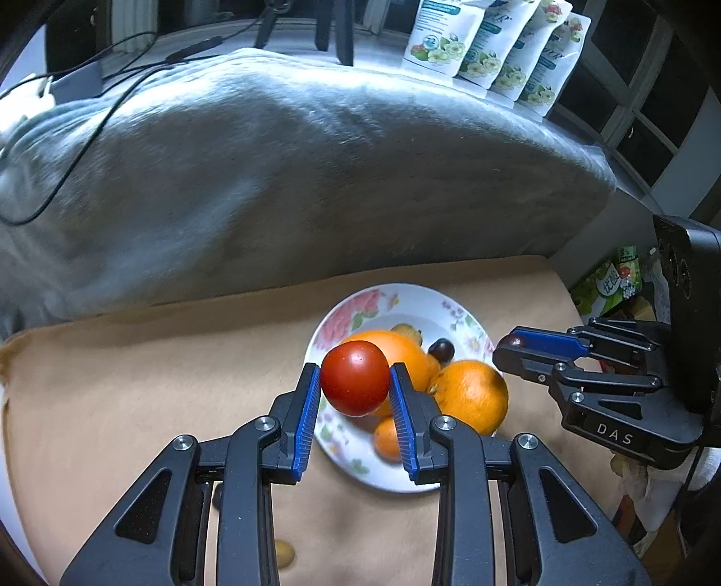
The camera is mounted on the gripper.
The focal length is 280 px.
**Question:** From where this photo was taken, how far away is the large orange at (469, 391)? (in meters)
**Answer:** Maybe 0.176 meters.

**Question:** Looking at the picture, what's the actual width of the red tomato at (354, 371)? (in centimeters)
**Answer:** Somewhere near 2.9 centimeters.

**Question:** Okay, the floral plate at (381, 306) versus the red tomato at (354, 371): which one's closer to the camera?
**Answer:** Looks like the red tomato.

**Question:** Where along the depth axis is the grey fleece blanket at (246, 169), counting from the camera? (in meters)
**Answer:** About 0.137 meters.

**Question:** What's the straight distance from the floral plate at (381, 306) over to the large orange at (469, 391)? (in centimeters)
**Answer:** ~11.0 centimeters

